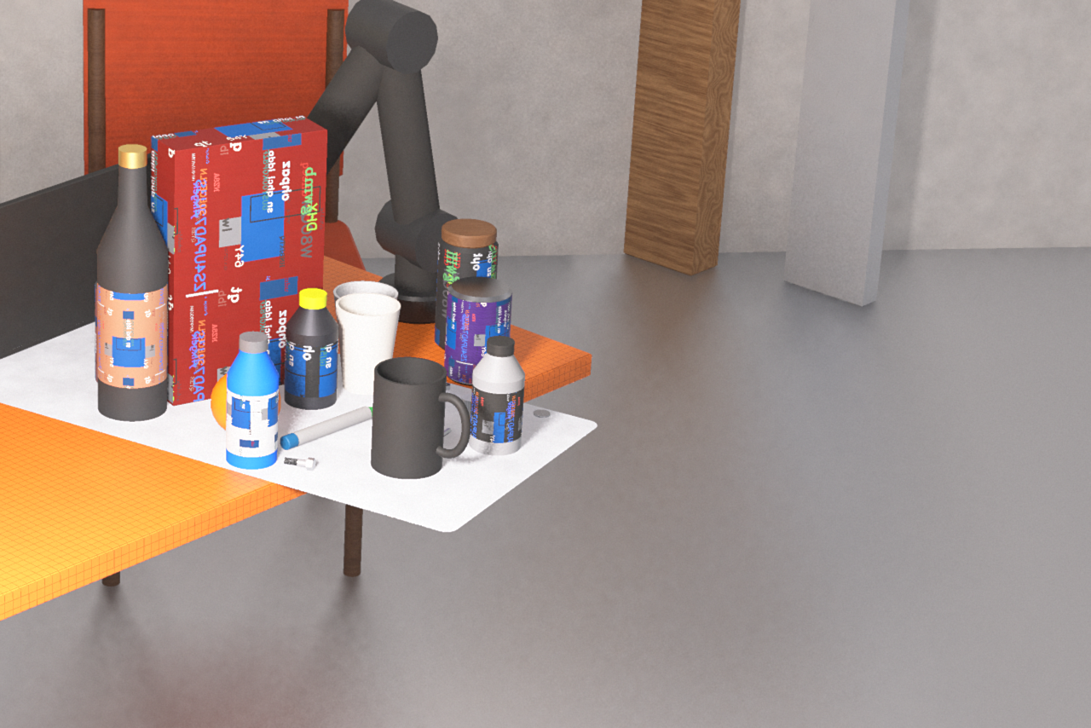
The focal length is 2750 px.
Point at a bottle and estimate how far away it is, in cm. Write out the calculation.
Pixel: (132, 302)
Endpoints: (132, 144), (132, 421)
Span in the image = 421 - 144 = 277 px
True span ~ 30.8 cm
Depth = focal length * true span / span in the image = 2750 * 30.8 / 277 = 305.8 cm
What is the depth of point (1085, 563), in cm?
456.5
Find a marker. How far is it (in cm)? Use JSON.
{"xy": [326, 427], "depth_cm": 298.9}
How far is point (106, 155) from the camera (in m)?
4.42
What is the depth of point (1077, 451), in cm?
499.4
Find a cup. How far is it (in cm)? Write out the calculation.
Pixel: (365, 337)
Endpoints: (368, 293), (368, 394)
Span in the image = 394 - 293 = 101 px
True span ~ 11.7 cm
Depth = focal length * true span / span in the image = 2750 * 11.7 / 101 = 318.6 cm
